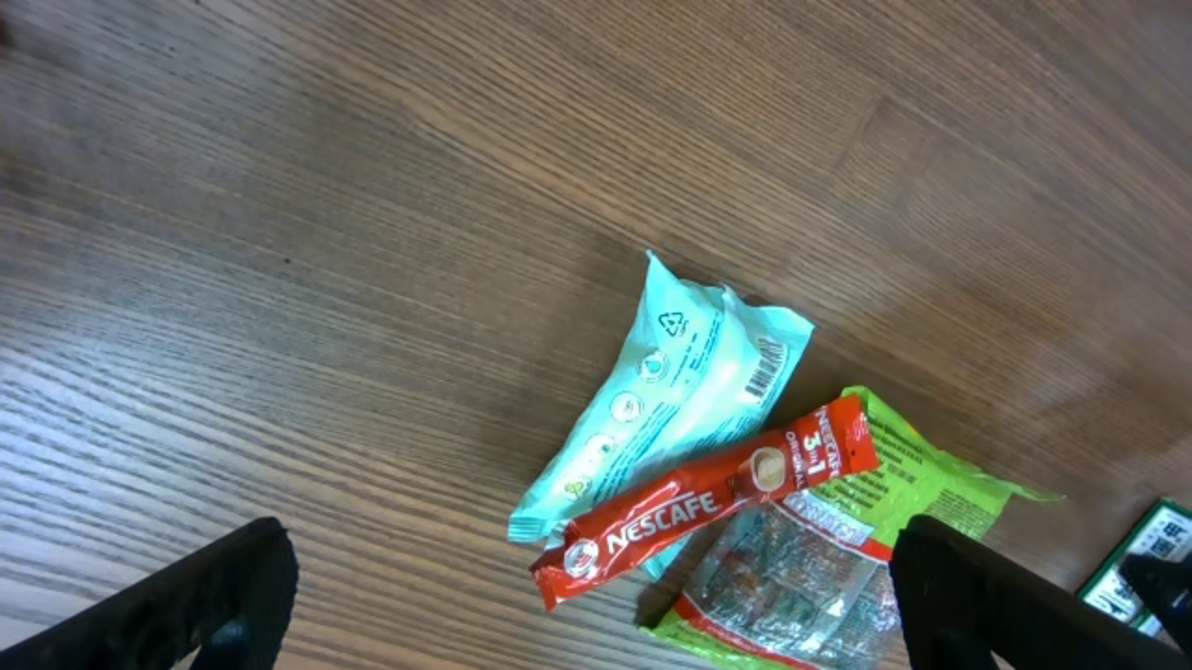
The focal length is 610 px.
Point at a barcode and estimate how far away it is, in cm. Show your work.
Location: (772, 350)
Opposite edges: (757, 401), (774, 340)
Span in the image = sqrt((774 - 757)**2 + (401 - 340)**2) = 63 px
Actual span ~ 2.5 cm
Depth = focal length * actual span / span in the image = 610 * 2.5 / 63 = 24.2 cm
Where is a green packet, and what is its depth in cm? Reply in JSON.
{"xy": [788, 605], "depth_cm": 28.9}
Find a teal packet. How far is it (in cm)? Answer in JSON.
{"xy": [714, 350], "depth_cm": 22.6}
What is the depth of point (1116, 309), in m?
0.312
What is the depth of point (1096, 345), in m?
0.316
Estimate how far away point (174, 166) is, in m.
0.197
